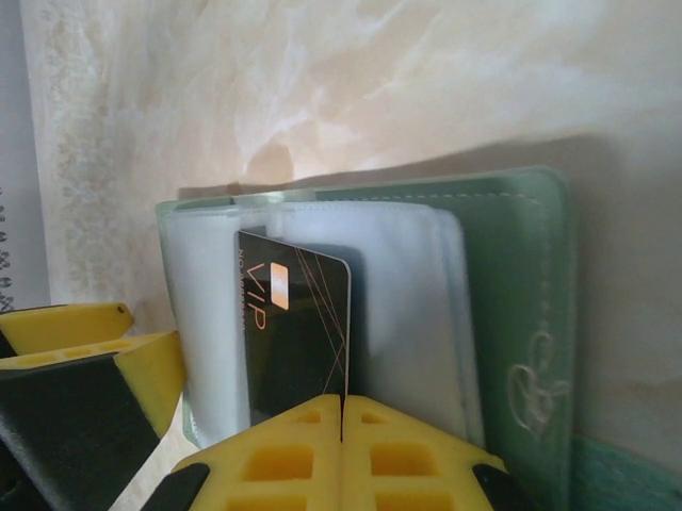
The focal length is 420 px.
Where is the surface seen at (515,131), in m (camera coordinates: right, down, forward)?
(0.029, -0.021, 0.070)

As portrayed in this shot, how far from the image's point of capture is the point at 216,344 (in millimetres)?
145

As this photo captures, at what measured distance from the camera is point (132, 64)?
0.696ft

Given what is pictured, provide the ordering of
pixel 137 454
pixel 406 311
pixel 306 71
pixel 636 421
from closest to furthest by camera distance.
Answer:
1. pixel 636 421
2. pixel 406 311
3. pixel 306 71
4. pixel 137 454

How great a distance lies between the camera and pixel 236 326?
133 mm

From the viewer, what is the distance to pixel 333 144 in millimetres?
104

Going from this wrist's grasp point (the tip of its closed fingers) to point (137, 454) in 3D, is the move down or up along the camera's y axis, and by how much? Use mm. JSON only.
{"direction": "down", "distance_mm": 31}

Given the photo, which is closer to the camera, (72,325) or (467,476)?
(467,476)

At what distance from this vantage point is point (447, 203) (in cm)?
7.7

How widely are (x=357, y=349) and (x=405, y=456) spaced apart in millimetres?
27

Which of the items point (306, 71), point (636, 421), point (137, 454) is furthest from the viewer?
point (137, 454)

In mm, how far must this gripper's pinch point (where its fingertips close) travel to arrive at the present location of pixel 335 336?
18

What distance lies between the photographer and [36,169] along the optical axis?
55.9cm

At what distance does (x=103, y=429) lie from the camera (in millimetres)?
135

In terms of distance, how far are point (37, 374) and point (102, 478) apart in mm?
41

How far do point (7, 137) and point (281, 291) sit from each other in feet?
2.047

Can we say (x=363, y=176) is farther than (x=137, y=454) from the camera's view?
No

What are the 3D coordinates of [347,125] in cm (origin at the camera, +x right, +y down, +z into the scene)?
(0.2, -3.2, 9.9)

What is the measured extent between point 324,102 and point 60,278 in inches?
18.20

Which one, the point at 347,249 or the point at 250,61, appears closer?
the point at 347,249

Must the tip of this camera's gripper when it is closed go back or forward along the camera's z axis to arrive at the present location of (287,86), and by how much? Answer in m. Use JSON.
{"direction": "forward", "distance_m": 0.023}

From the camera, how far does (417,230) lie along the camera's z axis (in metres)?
0.077

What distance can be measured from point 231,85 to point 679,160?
0.125 meters

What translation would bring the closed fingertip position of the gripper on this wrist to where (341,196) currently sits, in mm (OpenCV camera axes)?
(-1, -50, 5)

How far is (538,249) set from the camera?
0.065m

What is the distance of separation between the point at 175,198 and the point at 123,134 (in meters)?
0.082

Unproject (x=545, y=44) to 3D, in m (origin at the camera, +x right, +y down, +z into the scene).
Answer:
(0.032, -0.034, 0.065)
